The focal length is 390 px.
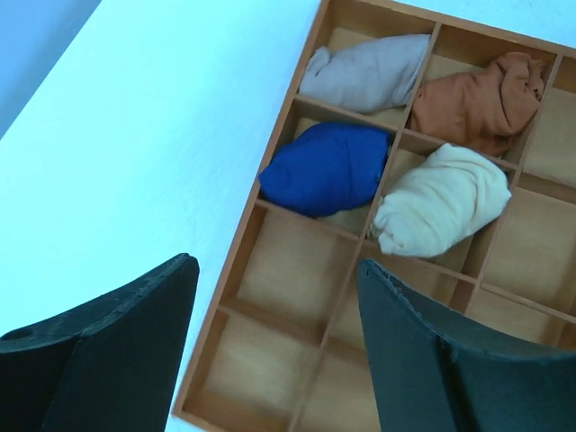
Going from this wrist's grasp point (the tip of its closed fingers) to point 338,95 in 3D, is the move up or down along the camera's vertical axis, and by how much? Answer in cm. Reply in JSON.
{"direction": "up", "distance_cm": 10.9}

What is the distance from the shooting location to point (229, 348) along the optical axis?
32.9 cm

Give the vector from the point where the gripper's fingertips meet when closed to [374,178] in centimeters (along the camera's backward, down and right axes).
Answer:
(-12.9, -4.5, 6.7)

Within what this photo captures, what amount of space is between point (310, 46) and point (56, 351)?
0.278 m

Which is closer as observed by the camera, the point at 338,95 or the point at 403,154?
the point at 338,95

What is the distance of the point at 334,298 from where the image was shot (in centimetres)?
32.1

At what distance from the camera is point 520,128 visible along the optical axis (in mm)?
274

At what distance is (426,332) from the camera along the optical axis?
7.7 cm

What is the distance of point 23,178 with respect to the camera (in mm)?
376

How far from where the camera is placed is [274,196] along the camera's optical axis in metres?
0.287

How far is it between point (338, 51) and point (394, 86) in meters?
0.053

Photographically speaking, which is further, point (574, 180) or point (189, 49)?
point (189, 49)

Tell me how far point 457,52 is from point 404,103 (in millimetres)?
59

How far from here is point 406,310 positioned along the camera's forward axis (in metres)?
0.091

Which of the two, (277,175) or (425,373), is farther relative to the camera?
(277,175)

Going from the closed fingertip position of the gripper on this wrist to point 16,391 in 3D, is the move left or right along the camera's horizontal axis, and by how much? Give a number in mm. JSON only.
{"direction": "left", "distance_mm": 33}

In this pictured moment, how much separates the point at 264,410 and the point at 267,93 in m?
0.272

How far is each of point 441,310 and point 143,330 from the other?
73mm

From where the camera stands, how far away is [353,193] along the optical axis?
0.289m

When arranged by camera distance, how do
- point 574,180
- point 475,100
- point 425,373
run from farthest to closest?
point 574,180, point 475,100, point 425,373

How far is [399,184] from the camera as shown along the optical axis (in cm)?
29.6

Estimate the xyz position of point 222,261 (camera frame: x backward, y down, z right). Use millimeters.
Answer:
(-340, 40, -57)

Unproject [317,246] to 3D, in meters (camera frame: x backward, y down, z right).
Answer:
(-0.326, 0.025, 0.025)

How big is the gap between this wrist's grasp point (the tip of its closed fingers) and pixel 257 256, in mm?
185

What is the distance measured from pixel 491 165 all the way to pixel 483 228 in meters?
0.055

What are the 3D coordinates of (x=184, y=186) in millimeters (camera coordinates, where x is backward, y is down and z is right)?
(-350, -26, -92)

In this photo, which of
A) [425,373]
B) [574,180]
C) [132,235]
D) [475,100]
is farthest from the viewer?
[132,235]
